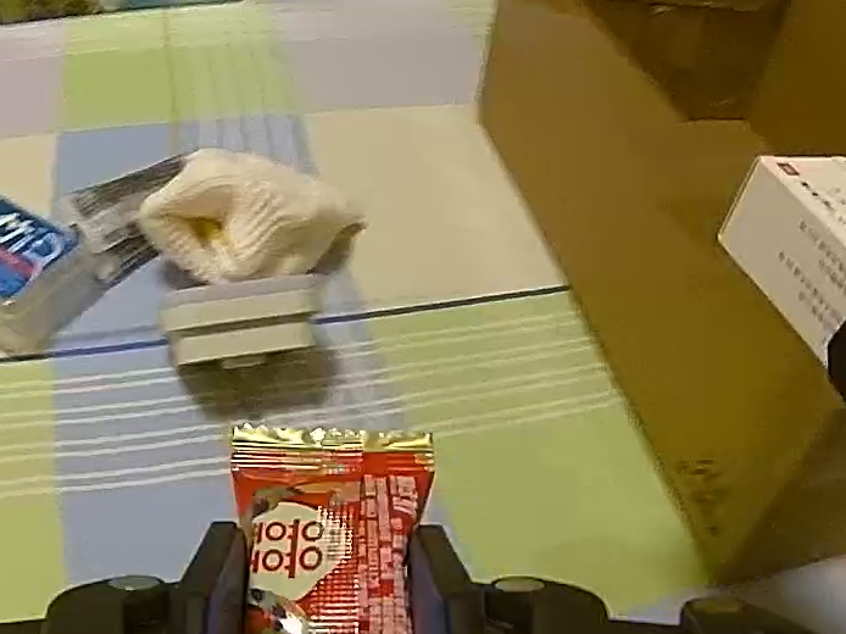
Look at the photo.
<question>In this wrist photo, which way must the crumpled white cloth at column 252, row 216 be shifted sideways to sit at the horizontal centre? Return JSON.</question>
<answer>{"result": "right"}</answer>
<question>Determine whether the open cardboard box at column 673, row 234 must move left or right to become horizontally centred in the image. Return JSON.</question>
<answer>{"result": "left"}</answer>
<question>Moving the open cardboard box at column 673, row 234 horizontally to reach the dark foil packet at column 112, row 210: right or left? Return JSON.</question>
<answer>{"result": "left"}</answer>
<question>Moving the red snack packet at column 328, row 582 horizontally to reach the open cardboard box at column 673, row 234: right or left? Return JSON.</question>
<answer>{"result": "right"}</answer>
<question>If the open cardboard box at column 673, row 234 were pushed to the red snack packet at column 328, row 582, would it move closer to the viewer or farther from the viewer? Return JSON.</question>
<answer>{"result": "closer"}</answer>
